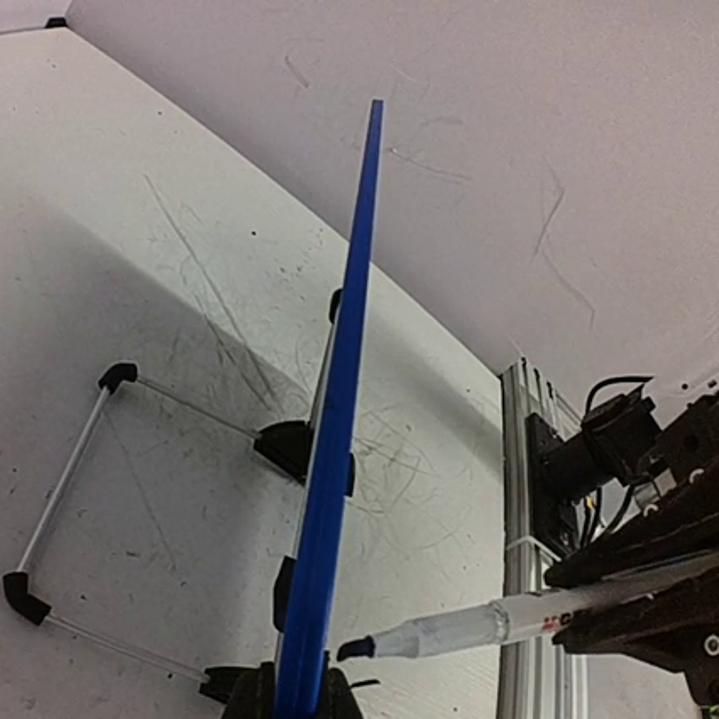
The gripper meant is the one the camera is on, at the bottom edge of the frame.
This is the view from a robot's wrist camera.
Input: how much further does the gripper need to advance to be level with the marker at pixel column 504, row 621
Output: approximately 15 millimetres
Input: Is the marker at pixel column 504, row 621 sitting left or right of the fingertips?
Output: right
